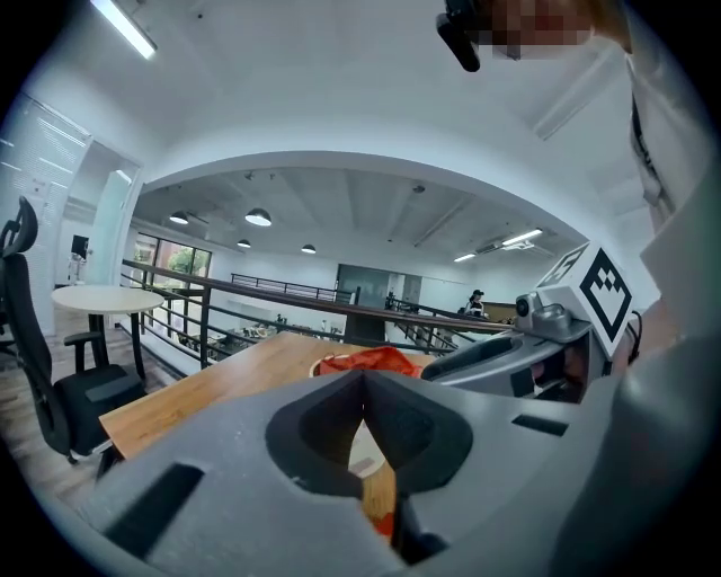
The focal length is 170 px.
Does the surface at [316, 263] appear deeper in the image than the surface at [454, 169]? True or false?
true
How far is the surface at [286, 328] from me, looking through this camera? No need to be exact.
Along the camera's viewing axis, the surface at [286, 328] is 117 cm out.
Please determine how far apart the surface at [202, 325] and the surface at [331, 136] are. No need to be exact.
The estimated distance from the surface at [331, 136] to the surface at [202, 325] is 199 cm.
How far away from the viewer does the surface at [353, 129] sit? No need to be exact.
From the viewpoint of this photo, the surface at [353, 129] is 114 cm away.
What's the z-distance of the surface at [331, 136] from the camera? No need to be exact.
Looking through the camera, the surface at [331, 136] is about 114 cm away.
Checking: how far is the surface at [202, 325] from my camera right now? No need to be exact.
The photo places the surface at [202, 325] at a depth of 119 cm.
distance the surface at [353, 129] and the surface at [286, 328]
No need to be exact.
A straight line from the surface at [353, 129] to the surface at [286, 328] would be 172 cm long.
